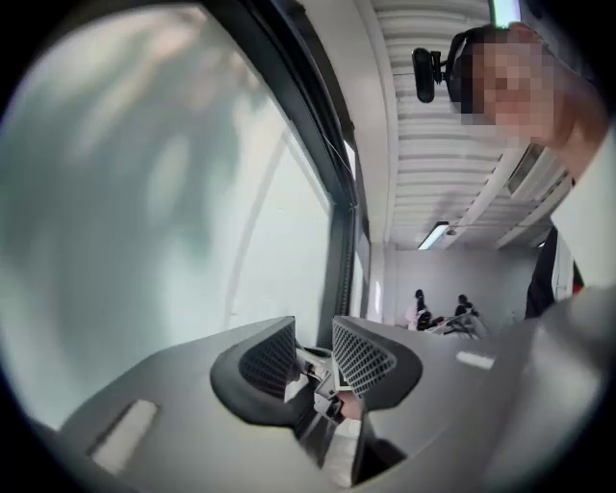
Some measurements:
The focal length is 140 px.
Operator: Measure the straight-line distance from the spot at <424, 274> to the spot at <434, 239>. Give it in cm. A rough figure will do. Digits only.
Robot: 116
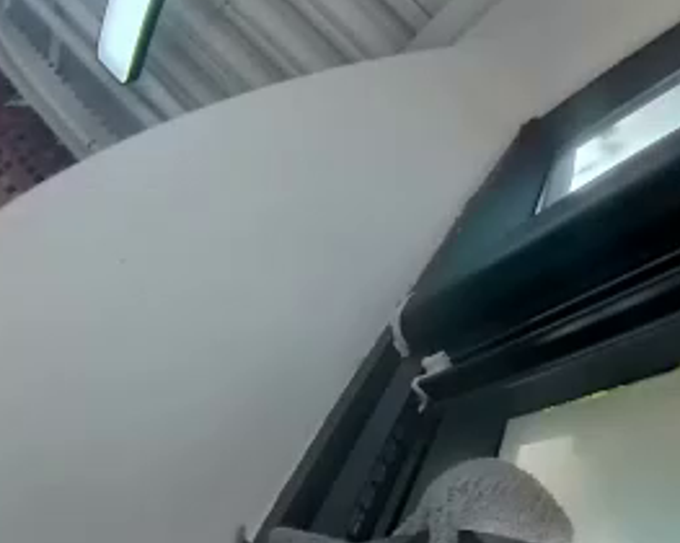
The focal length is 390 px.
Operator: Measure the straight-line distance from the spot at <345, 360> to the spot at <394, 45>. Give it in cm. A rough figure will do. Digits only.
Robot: 137
